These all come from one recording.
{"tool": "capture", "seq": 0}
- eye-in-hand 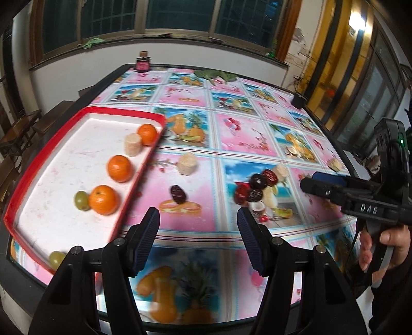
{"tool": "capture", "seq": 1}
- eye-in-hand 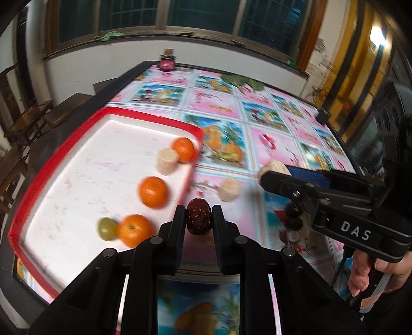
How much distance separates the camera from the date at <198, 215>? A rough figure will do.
Approximately 114 millimetres.
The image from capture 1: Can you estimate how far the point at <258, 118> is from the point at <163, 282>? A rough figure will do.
Approximately 393 millimetres.
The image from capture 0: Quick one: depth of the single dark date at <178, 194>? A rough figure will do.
Approximately 196 millimetres.
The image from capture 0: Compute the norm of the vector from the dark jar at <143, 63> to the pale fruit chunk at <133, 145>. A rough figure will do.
Approximately 482 millimetres.
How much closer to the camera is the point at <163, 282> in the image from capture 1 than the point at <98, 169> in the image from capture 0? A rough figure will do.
78 millimetres.
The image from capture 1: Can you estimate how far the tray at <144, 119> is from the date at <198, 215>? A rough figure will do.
Approximately 216 millimetres.
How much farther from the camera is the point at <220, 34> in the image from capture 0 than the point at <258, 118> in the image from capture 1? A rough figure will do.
645 millimetres.
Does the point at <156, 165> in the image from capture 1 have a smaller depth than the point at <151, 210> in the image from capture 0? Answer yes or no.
No.
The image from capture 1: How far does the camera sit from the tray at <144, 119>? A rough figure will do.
Approximately 264 millimetres.
